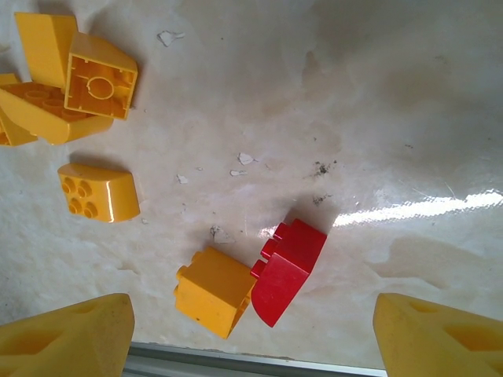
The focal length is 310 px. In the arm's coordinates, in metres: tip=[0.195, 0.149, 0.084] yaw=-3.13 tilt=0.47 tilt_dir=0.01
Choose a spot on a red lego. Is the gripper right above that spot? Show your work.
Red lego: at (287, 272)
Spot straight below the gripper: (322, 202)
Gap right in the picture ≈ -0.005 m
Gap up in the picture ≈ -0.023 m
Picture right, in the arm's axes = (cos(yaw), sin(yaw)) = (cos(-3.13), sin(-3.13)) = (-1.000, -0.012)
Picture up, in the arm's axes = (-sin(yaw), cos(yaw)) = (0.012, -1.000)
Move = gap right * picture right + gap up * picture up = -0.005 * (-1.000, -0.012) + (-0.023) * (0.012, -1.000) = (0.005, 0.023) m
Target = tip + move = (0.195, 0.149) + (0.005, 0.023) = (0.200, 0.172) m
Length of the move = sqrt(0.005^2 + 0.023^2) = 0.024 m
Lined up (within 0.02 m)? 0.024 >= 0.02, so no
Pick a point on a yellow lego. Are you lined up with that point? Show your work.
Yellow lego: at (212, 290)
Spot straight below the gripper: (322, 202)
Gap right in the picture ≈ -0.050 m
Gap up in the picture ≈ -0.054 m
Picture right, in the arm's axes = (cos(yaw), sin(yaw)) = (cos(-3.13), sin(-3.13)) = (-1.000, -0.012)
Picture up, in the arm's axes = (-sin(yaw), cos(yaw)) = (0.012, -1.000)
Move = gap right * picture right + gap up * picture up = -0.050 * (-1.000, -0.012) + (-0.054) * (0.012, -1.000) = (0.049, 0.055) m
Target = tip + move = (0.195, 0.149) + (0.049, 0.055) = (0.244, 0.204) m
Length of the move = sqrt(0.049^2 + 0.055^2) = 0.074 m
Lined up (within 0.02 m)? 0.074 >= 0.02, so no
